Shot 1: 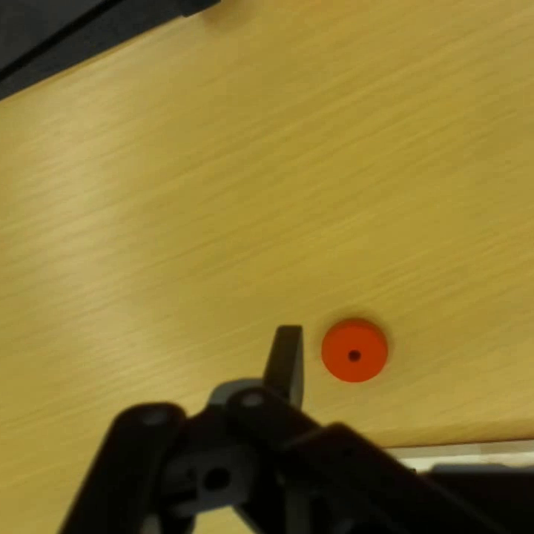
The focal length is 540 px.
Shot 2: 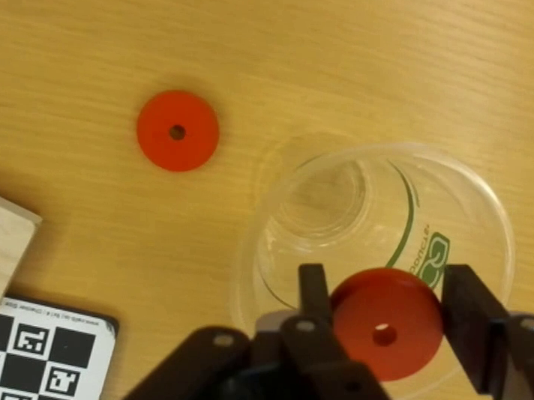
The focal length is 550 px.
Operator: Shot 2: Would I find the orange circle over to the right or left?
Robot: left
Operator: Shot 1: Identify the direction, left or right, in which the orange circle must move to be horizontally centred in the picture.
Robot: left
